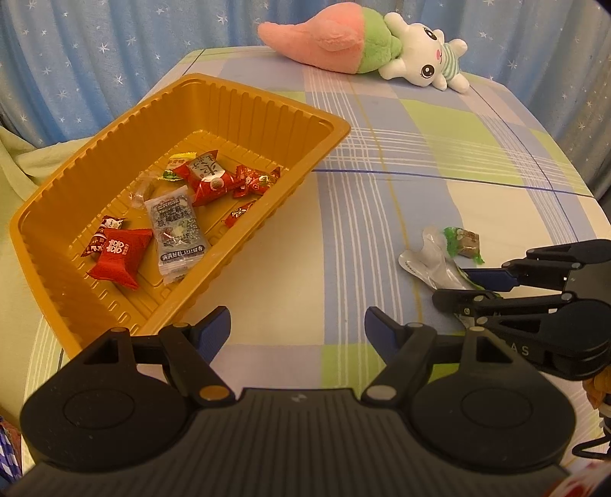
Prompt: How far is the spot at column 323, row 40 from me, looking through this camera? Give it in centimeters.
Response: 35.4 cm

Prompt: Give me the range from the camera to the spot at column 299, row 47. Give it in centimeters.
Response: 40.1 cm

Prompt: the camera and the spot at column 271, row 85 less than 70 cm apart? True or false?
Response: true

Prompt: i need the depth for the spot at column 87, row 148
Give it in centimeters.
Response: 21.4 cm

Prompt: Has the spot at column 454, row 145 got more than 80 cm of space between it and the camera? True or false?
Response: false

